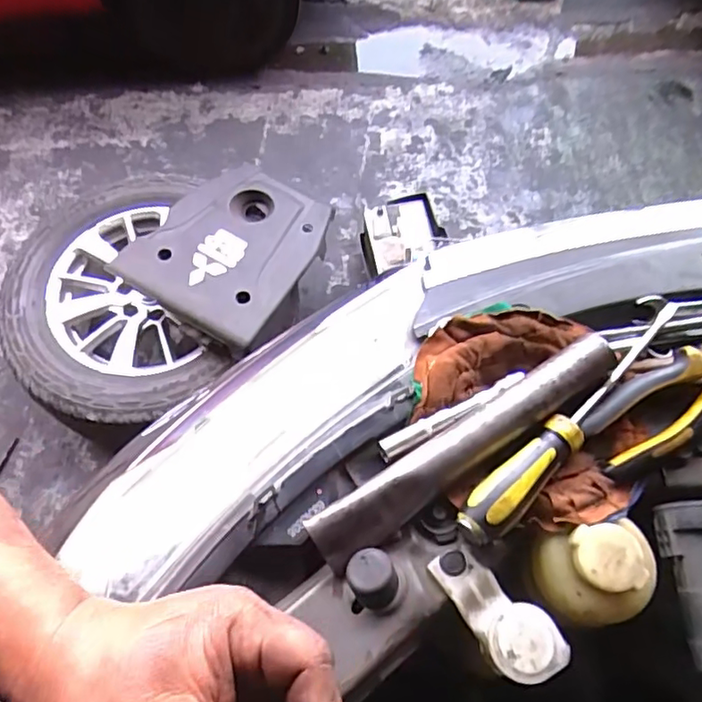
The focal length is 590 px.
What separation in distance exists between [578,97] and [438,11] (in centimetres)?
65.7

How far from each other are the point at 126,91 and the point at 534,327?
2.079 meters

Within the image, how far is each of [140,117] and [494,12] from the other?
1368 millimetres

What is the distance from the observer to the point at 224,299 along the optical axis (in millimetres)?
1387

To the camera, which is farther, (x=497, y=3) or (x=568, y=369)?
(x=497, y=3)

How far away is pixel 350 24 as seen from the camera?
238.6 cm

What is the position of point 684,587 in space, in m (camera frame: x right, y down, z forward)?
(0.215, 0.152, 0.383)

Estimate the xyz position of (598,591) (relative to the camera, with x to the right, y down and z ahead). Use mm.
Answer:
(154, 149, 369)

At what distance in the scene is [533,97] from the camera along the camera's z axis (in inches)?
79.79

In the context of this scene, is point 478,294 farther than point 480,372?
Yes

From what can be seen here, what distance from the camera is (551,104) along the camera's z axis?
6.576ft

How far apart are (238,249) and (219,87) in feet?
2.926

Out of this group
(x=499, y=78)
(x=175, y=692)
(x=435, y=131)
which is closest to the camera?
(x=175, y=692)

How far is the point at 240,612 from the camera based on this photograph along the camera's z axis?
9.40 inches

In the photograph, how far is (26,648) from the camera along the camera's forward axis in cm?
23.1

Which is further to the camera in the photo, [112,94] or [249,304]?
[112,94]

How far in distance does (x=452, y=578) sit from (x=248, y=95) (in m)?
2.006

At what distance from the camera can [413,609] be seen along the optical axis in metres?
0.371

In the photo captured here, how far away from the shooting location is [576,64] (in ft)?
6.987

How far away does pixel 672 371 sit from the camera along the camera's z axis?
42.8 centimetres

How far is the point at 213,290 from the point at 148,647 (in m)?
1.222

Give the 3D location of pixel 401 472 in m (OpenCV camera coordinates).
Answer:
(0.033, 0.080, 0.392)

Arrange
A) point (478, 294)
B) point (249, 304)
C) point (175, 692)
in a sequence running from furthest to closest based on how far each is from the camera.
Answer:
point (249, 304) > point (478, 294) > point (175, 692)
